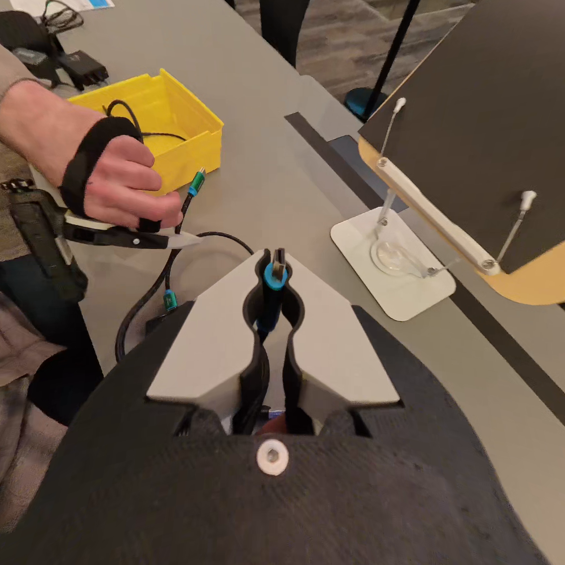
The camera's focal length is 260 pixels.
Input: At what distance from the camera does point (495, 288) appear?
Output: 33.6 cm
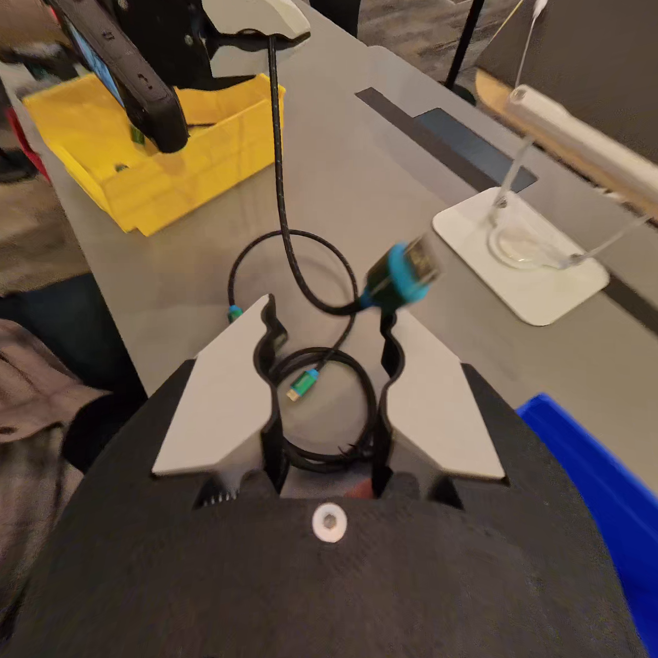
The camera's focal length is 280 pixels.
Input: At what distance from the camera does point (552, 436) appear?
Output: 25.0 cm
